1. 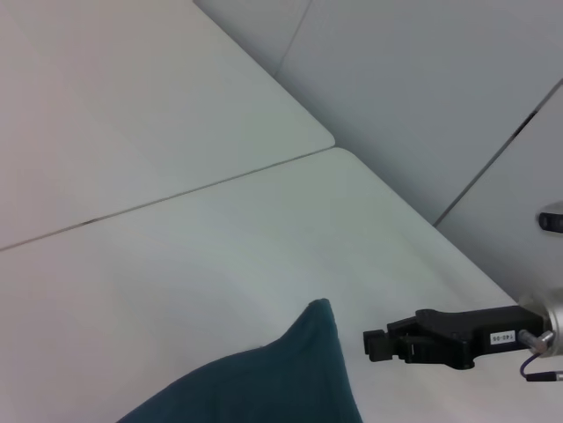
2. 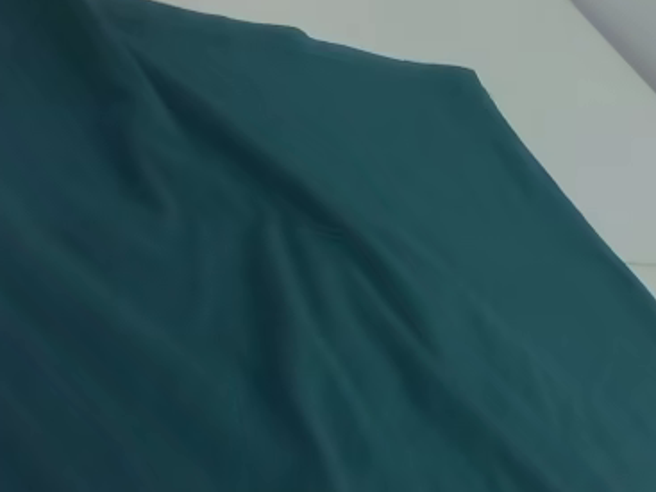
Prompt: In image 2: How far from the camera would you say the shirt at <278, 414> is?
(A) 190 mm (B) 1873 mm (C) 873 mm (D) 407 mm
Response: D

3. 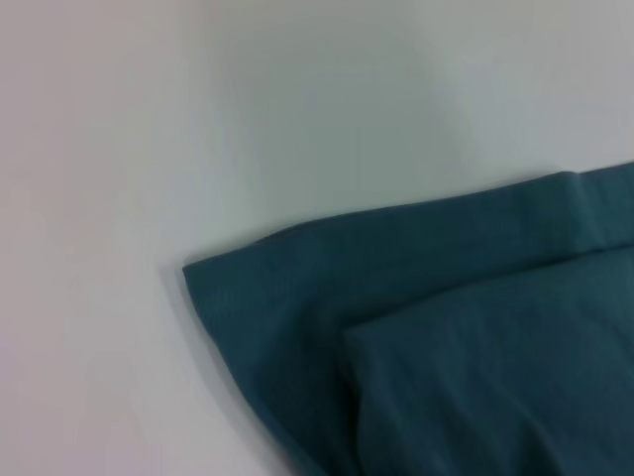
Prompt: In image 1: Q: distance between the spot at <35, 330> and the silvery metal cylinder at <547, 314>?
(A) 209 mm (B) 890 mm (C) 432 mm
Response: C

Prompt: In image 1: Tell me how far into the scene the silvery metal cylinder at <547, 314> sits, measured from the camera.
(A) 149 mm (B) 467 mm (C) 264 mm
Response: B

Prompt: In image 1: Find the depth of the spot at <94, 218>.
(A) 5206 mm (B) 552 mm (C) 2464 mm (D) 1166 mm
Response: B

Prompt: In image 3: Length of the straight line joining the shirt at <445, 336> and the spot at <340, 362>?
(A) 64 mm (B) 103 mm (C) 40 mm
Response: C

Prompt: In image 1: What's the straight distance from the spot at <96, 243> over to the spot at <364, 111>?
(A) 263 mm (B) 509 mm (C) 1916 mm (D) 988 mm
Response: B

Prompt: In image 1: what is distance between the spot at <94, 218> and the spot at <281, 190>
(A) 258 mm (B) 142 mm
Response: A

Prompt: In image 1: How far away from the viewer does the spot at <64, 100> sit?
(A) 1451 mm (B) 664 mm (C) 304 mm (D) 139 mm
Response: B

